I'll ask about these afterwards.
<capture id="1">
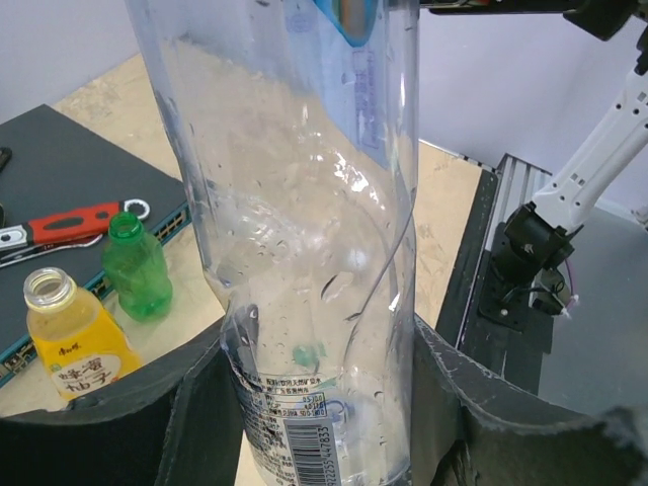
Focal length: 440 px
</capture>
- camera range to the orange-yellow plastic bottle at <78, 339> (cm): 34.7
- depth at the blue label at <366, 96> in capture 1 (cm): 8.7
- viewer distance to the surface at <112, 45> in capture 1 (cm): 80.3
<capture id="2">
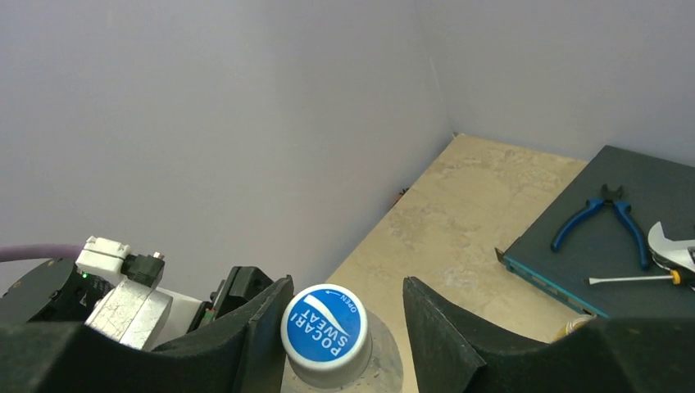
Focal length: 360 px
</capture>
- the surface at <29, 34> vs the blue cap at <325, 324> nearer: blue cap at <325, 324>
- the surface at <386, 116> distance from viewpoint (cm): 75.8
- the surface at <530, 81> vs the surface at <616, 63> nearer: surface at <616, 63>
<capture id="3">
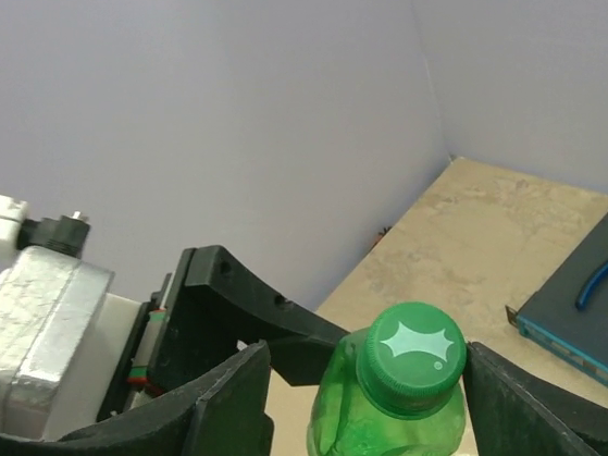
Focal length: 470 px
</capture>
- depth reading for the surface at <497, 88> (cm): 70.9
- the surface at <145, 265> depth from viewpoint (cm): 61.3
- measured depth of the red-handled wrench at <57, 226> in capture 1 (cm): 51.5
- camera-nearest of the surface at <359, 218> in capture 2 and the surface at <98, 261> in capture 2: surface at <98, 261> in capture 2
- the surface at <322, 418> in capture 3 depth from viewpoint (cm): 18.9
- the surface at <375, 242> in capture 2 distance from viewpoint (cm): 77.3
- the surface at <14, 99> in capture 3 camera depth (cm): 48.8
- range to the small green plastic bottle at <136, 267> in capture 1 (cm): 45.6
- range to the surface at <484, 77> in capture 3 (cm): 71.4
